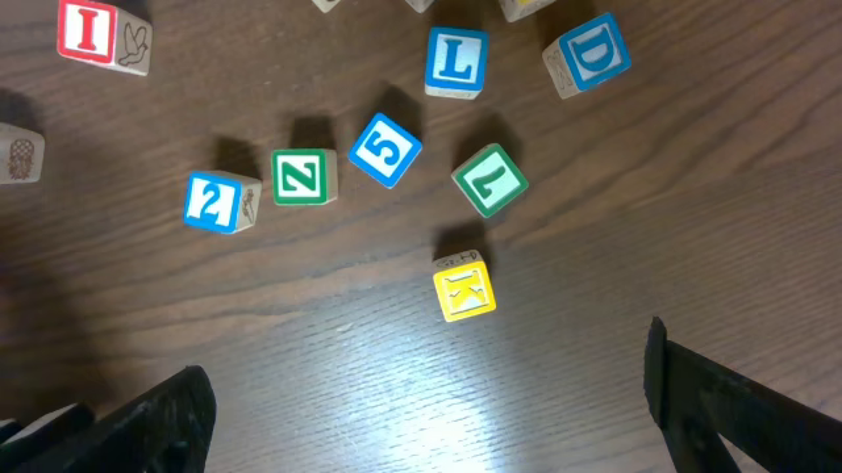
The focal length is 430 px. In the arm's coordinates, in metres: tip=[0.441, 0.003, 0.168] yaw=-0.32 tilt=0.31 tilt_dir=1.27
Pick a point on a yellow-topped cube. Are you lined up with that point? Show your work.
Yellow-topped cube: at (461, 277)
Spot straight below the gripper: (419, 256)
Error right in the image ≈ 0.023 m
Error up in the image ≈ -0.006 m
Image right, in the arm's axes = (cos(yaw), sin(yaw)) = (cos(-0.32), sin(-0.32)) = (0.949, -0.315)
Image up, in the arm's axes = (-sin(yaw), cos(yaw)) = (0.315, 0.949)
Move = error right × image right + error up × image up = 0.023 × (0.949, -0.315) + (-0.006) × (0.315, 0.949) = (0.020, -0.013) m
New position = tip + move = (0.441, 0.003) + (0.020, -0.013) = (0.461, -0.010) m
Length of the move = √(0.020² + (-0.013)²) = 0.024 m
Lined up (within 0.02 m)? 0.024 ≥ 0.02, so no
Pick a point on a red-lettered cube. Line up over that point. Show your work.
Red-lettered cube: at (103, 34)
Spot straight below the gripper: (419, 256)
Error right in the image ≈ -0.166 m
Error up in the image ≈ 0.123 m
Image right, in the arm's axes = (cos(yaw), sin(yaw)) = (cos(-0.32), sin(-0.32)) = (0.949, -0.315)
Image up, in the arm's axes = (-sin(yaw), cos(yaw)) = (0.315, 0.949)
Move = error right × image right + error up × image up = -0.166 × (0.949, -0.315) + 0.123 × (0.315, 0.949) = (-0.119, 0.169) m
New position = tip + move = (0.441, 0.003) + (-0.119, 0.169) = (0.322, 0.172) m
Length of the move = √((-0.119)² + 0.169²) = 0.207 m
Lined up already (within 0.02 m)? 0.207 ≥ 0.02, so no
